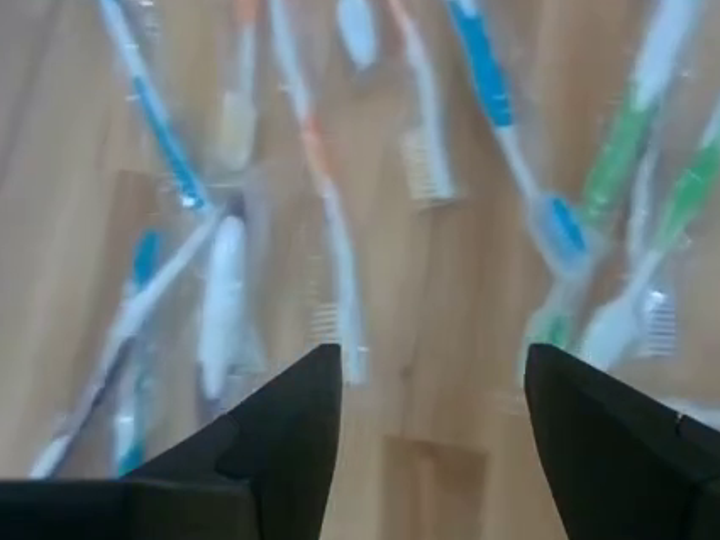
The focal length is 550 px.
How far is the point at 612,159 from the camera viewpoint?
21.8 centimetres

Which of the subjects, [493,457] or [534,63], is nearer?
[493,457]

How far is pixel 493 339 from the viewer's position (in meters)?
0.206

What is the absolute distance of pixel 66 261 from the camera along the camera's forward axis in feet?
0.715

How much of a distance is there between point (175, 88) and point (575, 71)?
0.552 ft

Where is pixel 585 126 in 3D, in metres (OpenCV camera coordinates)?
(0.094, -0.060, 0.222)

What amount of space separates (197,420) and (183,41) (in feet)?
0.510

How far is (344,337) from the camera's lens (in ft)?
0.682

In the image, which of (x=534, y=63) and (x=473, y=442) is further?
(x=534, y=63)

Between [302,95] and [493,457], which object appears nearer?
[493,457]

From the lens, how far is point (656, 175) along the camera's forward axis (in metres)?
0.217

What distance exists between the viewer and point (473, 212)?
216mm

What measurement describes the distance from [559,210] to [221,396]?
14.8 centimetres

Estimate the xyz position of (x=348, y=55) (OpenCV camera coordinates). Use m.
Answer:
(-0.005, -0.091, 0.232)

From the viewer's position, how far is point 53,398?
8.17 inches

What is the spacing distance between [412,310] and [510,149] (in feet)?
0.256

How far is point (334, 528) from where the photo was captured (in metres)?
0.195

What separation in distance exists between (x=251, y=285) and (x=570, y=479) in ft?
0.496

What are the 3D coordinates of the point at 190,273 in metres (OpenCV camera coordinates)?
(-0.064, 0.001, 0.214)

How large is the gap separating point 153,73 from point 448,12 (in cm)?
12.8

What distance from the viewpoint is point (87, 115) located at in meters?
0.230
